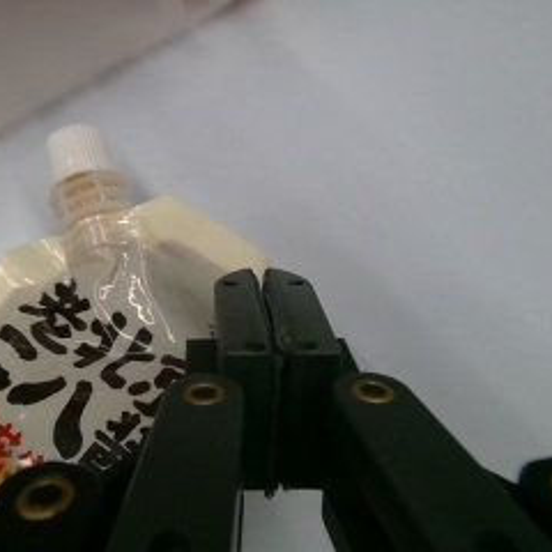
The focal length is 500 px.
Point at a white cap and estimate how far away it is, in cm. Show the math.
Location: (77, 148)
Edge pixels: (71, 124), (83, 171)
Apparent size = sqrt((83 - 71)**2 + (171 - 124)**2) = 49 px
Actual size ~ 1.3 cm
Depth = focal length * actual size / apparent size = 500 * 1.3 / 49 = 13.3 cm
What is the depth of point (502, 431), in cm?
12.8
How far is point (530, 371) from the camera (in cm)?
13.5
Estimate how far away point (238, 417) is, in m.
0.066
